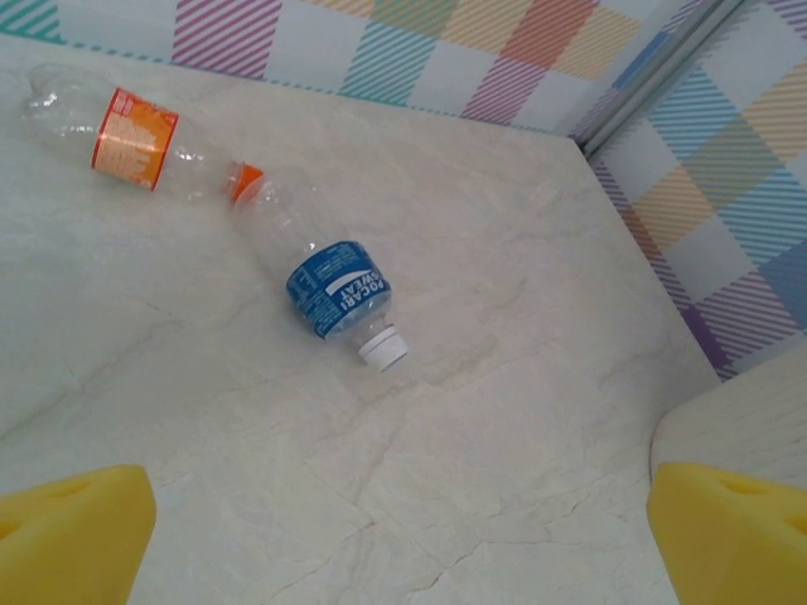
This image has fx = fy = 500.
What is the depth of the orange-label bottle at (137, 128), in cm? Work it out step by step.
Actual size ~ 5.6 cm
Edges: (120, 177), (147, 101)
Size in pixels = sqrt((147 - 120)**2 + (177 - 101)**2) = 81 px
Distance = focal length * actual size / size in pixels = 500 * 5.6 / 81 = 34.6 cm
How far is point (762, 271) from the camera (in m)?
0.600
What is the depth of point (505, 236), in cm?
53.6
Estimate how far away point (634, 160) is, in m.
0.732
